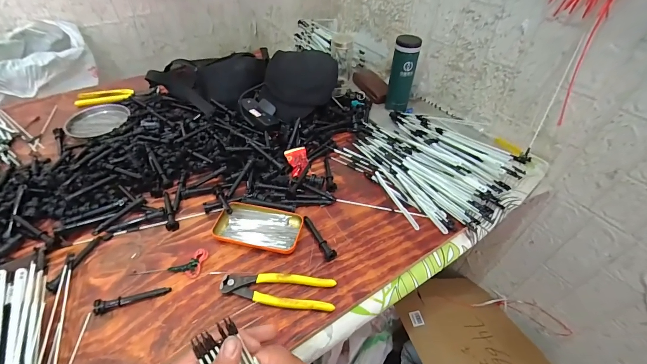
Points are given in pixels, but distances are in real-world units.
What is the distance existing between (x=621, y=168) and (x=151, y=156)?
0.922 m

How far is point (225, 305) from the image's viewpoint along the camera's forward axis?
0.429m

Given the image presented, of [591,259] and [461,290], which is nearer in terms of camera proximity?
[591,259]

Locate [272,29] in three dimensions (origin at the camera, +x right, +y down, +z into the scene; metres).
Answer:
(-0.264, -0.797, 1.549)

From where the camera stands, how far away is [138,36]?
1.594 meters

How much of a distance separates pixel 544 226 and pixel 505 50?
432 millimetres

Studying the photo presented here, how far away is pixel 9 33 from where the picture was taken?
4.260 ft

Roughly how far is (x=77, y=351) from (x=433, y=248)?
20.71 inches

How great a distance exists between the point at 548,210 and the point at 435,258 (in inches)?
15.81

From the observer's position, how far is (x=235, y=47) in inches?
82.12

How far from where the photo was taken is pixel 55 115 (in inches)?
30.57

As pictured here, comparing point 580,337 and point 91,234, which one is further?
point 580,337

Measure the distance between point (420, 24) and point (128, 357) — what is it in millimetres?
937

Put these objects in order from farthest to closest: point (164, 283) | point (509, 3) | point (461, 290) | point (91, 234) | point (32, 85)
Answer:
1. point (32, 85)
2. point (461, 290)
3. point (509, 3)
4. point (91, 234)
5. point (164, 283)

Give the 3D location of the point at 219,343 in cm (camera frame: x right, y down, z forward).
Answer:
(-10.2, 15.9, 29.1)

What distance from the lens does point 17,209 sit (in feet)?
1.657

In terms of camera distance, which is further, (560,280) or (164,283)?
(560,280)

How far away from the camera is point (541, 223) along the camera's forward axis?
73.6 cm

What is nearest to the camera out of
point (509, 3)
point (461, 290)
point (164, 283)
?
point (164, 283)

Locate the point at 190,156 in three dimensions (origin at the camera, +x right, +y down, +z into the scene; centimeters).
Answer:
(-27.7, -5.4, 61.9)

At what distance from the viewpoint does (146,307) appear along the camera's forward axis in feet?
1.396

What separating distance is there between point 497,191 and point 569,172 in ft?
0.677

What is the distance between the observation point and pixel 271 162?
23.85 inches
